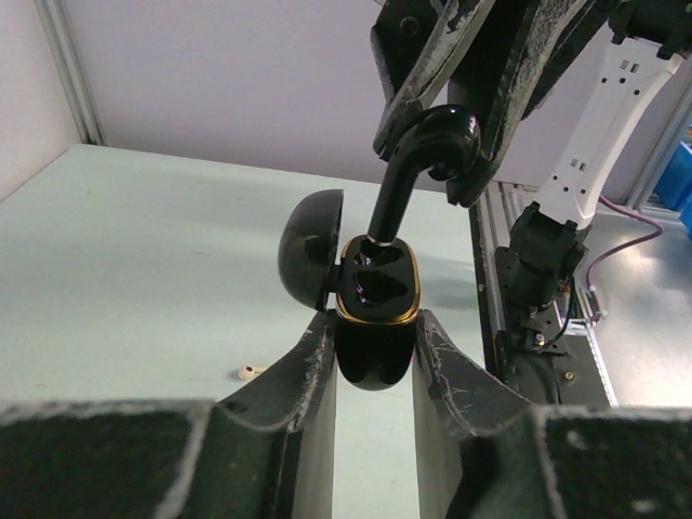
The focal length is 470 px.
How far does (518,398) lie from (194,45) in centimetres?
84.8

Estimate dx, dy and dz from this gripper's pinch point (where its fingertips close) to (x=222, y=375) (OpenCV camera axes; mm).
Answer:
(-144, 107, 368)

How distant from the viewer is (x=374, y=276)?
12.5 centimetres

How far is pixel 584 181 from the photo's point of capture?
1.574 ft

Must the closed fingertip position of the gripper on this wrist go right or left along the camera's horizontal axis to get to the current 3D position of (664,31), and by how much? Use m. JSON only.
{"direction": "right", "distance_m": 0.282}

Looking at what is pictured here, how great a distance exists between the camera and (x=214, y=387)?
0.504 meters

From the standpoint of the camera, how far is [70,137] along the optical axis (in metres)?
0.867

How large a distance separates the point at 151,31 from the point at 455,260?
0.615 metres

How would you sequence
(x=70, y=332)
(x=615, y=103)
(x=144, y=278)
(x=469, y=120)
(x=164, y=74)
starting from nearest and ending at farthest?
(x=469, y=120)
(x=615, y=103)
(x=70, y=332)
(x=144, y=278)
(x=164, y=74)

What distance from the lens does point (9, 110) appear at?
729 mm

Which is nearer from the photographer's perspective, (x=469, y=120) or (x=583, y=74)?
(x=469, y=120)

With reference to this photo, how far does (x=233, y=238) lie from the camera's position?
0.693 m

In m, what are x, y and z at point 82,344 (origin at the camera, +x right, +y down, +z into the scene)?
(-0.290, 0.094, 0.539)

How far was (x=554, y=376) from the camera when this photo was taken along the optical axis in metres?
0.528

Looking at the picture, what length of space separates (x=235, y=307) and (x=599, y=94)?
477 millimetres

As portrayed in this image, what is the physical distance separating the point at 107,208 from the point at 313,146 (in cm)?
35.6

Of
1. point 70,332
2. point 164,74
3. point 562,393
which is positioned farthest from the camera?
point 164,74

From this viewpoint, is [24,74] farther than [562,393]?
Yes

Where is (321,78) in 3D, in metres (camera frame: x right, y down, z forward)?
(-0.039, -0.305, 0.789)

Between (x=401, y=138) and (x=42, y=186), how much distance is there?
828 millimetres

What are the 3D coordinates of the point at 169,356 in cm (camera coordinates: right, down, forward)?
(-19.4, 10.7, 53.2)

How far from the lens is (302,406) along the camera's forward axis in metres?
0.077

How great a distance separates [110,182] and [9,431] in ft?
2.771

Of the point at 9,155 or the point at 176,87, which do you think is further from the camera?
the point at 176,87

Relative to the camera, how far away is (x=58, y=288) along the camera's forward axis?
60.1 centimetres

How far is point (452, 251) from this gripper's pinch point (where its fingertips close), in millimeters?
576

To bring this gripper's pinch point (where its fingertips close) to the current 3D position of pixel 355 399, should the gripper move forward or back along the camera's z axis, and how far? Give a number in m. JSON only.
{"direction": "back", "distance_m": 0.069}
